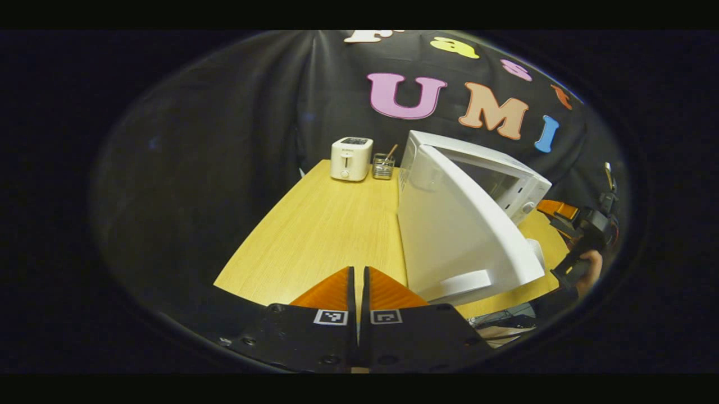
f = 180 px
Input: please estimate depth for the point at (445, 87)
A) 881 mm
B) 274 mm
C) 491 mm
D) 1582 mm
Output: C)
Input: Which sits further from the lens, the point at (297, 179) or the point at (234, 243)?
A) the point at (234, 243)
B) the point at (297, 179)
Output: B)
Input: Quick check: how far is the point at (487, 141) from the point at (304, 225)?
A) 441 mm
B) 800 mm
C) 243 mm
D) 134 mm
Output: B)
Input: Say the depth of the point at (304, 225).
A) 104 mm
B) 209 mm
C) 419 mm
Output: C)
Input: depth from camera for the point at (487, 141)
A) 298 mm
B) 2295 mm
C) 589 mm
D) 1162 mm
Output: C)
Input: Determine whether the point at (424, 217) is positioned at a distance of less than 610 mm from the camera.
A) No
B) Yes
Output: B)
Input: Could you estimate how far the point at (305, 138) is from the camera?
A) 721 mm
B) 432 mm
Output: A)
